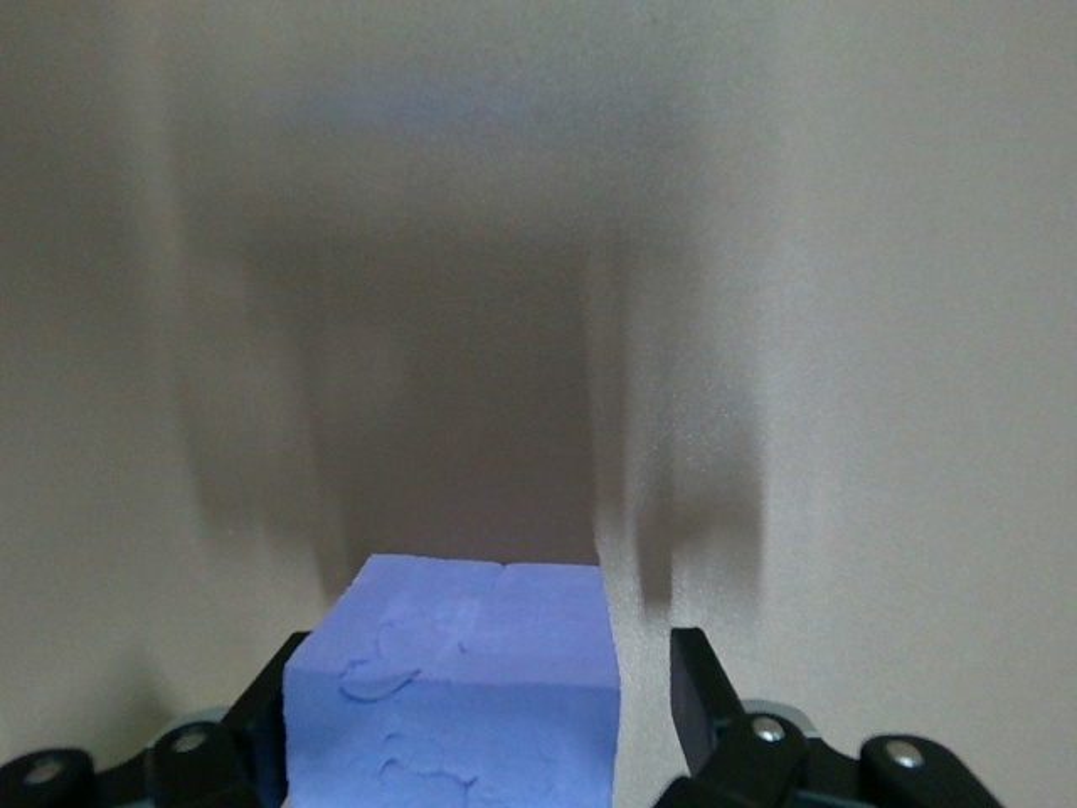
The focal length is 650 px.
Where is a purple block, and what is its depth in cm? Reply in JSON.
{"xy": [455, 682], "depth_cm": 11.3}
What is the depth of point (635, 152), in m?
0.15
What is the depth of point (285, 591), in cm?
17.4
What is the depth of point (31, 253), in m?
0.16
